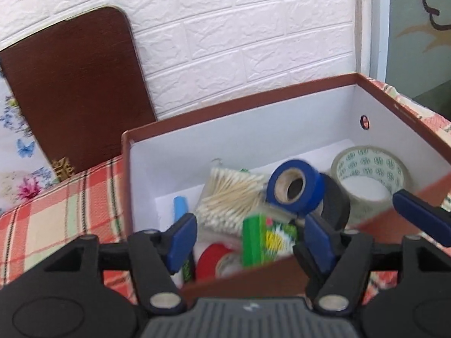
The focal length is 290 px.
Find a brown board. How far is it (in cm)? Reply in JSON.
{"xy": [73, 100], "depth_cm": 36.6}
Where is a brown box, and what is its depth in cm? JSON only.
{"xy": [378, 224], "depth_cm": 18.3}
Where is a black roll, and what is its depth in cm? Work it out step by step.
Pixel: (337, 206)
Opposite edges: (322, 202), (350, 202)
Size in the image = 350 - 322 = 28 px
Real size ≈ 2.6 cm
Distance = focal length × real size / size in the image = 290 × 2.6 / 28 = 26.9 cm
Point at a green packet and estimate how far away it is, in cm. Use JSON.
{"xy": [264, 240], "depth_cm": 21.8}
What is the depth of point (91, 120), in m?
0.395
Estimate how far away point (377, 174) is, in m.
0.320
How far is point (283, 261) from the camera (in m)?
0.163
